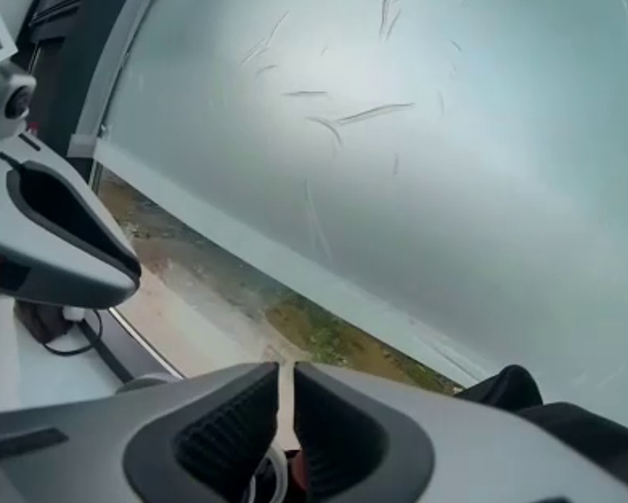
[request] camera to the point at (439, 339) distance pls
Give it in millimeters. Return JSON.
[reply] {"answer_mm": 274}
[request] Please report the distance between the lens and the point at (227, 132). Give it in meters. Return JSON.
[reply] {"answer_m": 0.297}
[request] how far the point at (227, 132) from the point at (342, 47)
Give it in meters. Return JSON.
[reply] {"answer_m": 0.183}
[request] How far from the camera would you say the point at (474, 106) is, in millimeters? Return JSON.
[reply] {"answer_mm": 217}
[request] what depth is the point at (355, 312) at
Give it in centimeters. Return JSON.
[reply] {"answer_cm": 29.5}
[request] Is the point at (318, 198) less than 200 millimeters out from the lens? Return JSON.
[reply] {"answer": false}
